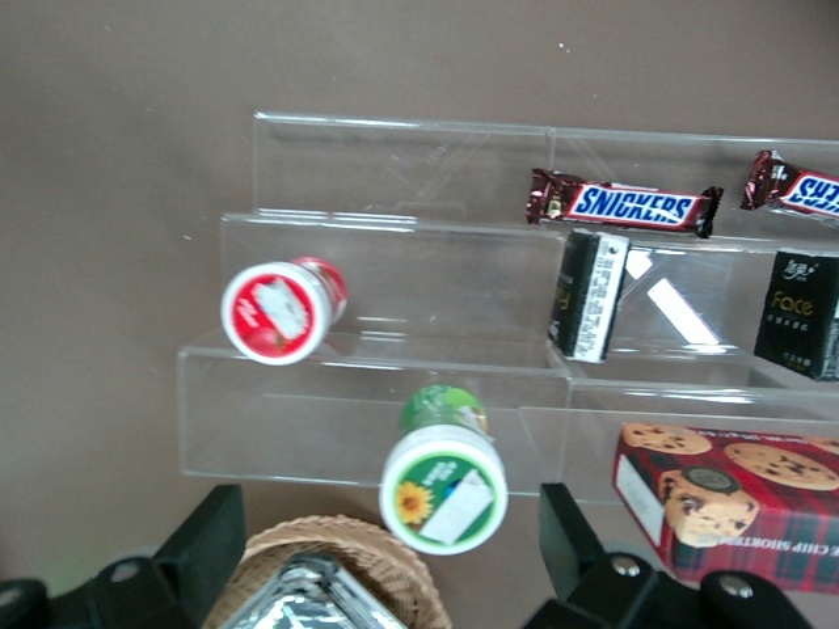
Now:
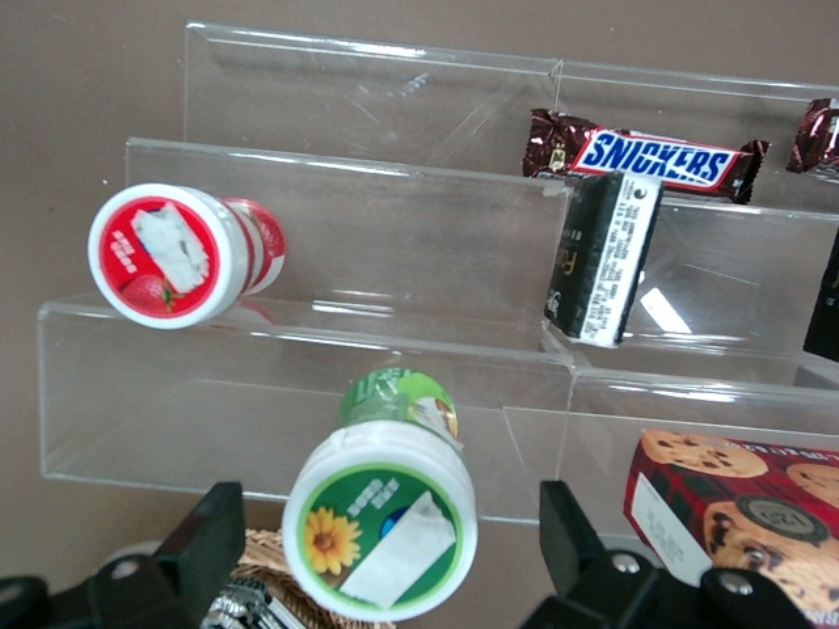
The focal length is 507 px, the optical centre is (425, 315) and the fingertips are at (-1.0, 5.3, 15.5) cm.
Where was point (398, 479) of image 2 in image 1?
[455, 461]
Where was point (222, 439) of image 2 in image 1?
[312, 441]
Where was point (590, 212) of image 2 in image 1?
[578, 263]
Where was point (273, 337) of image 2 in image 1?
[349, 366]
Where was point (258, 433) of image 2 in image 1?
[339, 435]
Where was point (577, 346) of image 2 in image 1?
[572, 362]
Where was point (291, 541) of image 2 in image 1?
[388, 504]
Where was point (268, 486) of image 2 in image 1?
[348, 475]
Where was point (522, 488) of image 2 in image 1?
[536, 469]
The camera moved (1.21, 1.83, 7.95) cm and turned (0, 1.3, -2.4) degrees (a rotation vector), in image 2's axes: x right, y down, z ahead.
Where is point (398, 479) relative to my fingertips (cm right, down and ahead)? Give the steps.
In image 1: (455, 461)
Lens distortion: small
With the camera's turn undone = (455, 461) rotated by (0, -1.3, 2.4) degrees = (437, 462)
Disparity in x = 437 - 398 = 39 px
Pixels from centre = 437 - 425 = 12 px
Depth = (focal length · move right - pixels from centre · move ahead) / disparity = (507 · 1.21 - 12 · 7.95) / 39 = (613.47 - 95.4) / 39 = 518.07 / 39 = 13.3 cm
Right of the camera = (x - centre x) · depth / focal length = (398 - 425) · 13.3 / 507 = -0.7 cm
Down from the camera = (y - centre y) · depth / focal length = (479 - 315) · 13.3 / 507 = 4.3 cm
Offset = (right, down, depth) - fingertips = (-0.7, 4.3, 13.3) - (-1.0, 5.3, 15.5) = (0.3, -1.0, -2.2) cm
Between the fingers? maybe
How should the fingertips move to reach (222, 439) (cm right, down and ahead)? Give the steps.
In image 1: (312, 441)
Lens distortion: small
With the camera's turn undone = (312, 441) rotated by (0, -1.3, 2.4) degrees = (295, 437)
Disparity in x = 295 - 222 = 73 px
Pixels from centre = 295 - 425 = -130 px
Depth = (focal length · move right - pixels from centre · move ahead) / disparity = (507 · 1.21 - (-130) · 7.95) / 73 = (613.47 - (-1033.5)) / 73 = 1646.97 / 73 = 22.6 cm
Right of the camera = (x - centre x) · depth / focal length = (222 - 425) · 22.6 / 507 = -9.0 cm
Down from the camera = (y - centre y) · depth / focal length = (439 - 315) · 22.6 / 507 = 5.5 cm
Offset = (right, down, depth) - fingertips = (-9.0, 5.5, 22.6) - (-1.0, 5.3, 15.5) = (-8.0, 0.2, 7.1) cm
Between the fingers? no
